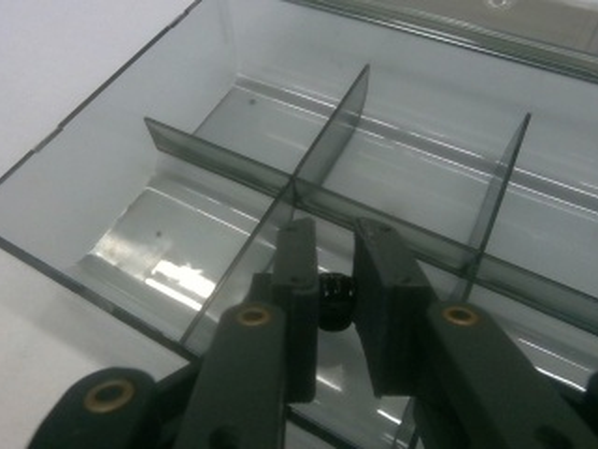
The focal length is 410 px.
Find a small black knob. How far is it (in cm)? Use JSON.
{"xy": [333, 298], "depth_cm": 9.5}
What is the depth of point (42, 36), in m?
0.218
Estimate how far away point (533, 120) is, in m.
0.155
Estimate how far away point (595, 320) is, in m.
0.109
